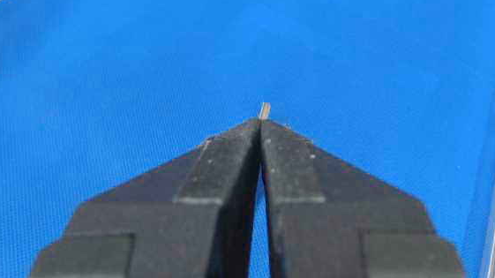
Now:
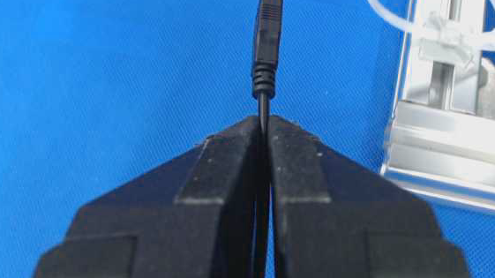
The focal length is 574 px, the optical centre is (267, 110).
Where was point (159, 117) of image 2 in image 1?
out of view
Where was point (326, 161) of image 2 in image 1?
on the gripper
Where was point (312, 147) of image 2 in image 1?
on the gripper
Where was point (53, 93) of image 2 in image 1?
out of view
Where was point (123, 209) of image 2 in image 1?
on the gripper
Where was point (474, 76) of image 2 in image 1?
out of view
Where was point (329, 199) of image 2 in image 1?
on the gripper
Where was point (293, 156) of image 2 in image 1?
on the gripper
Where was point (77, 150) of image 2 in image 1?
out of view
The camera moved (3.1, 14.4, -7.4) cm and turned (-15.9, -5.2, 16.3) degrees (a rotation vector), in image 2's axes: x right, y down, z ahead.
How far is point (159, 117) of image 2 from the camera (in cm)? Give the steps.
Match in image 1: out of view, so can't triangulate
Estimated depth: about 25.7 cm
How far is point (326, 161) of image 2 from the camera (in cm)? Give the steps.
Match in image 1: it moves with the camera, so can't triangulate
Estimated depth: about 10.4 cm
